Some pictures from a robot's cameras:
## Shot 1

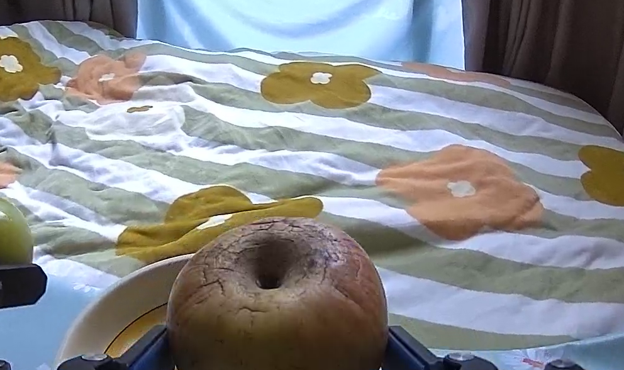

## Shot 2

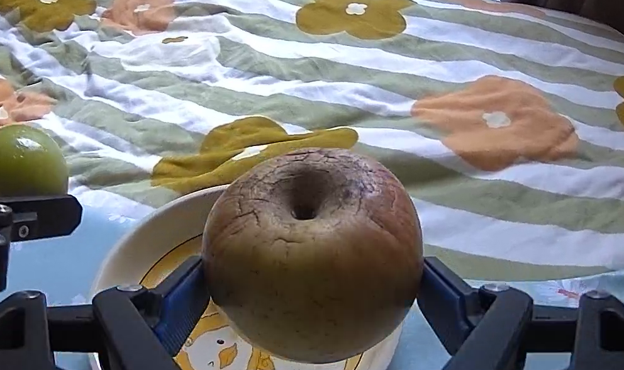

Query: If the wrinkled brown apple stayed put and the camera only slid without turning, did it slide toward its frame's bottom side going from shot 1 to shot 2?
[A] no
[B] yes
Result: B
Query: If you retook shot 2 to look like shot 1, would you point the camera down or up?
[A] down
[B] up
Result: B
